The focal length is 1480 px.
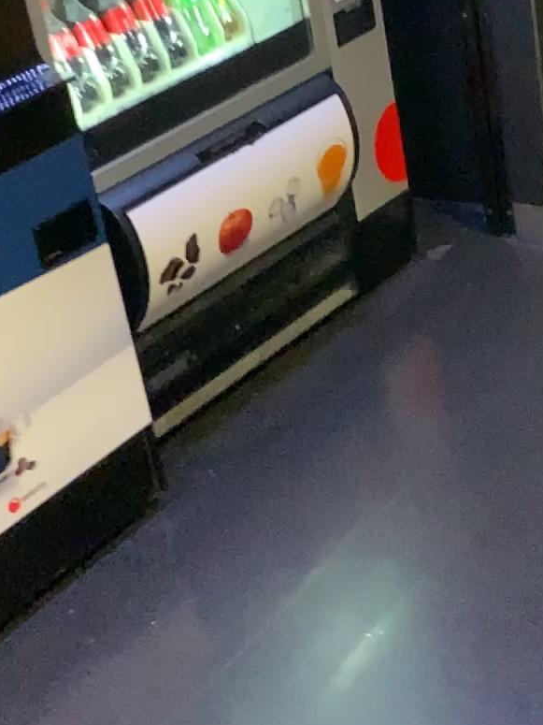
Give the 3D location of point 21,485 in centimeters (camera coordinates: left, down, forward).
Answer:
(38, 18, 224)

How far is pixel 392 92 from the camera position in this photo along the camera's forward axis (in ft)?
10.1

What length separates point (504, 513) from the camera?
235 cm

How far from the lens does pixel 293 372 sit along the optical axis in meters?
2.89

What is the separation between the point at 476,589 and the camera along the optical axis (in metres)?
2.20

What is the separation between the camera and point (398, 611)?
2188mm

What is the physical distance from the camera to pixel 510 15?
2931 millimetres

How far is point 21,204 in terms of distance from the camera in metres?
2.17

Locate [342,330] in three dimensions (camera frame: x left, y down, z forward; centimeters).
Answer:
(-14, -7, 301)

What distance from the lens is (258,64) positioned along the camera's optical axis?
271 cm

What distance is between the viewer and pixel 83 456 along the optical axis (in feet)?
7.74

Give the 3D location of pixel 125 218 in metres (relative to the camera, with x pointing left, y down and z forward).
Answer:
(0.24, -0.23, 2.41)
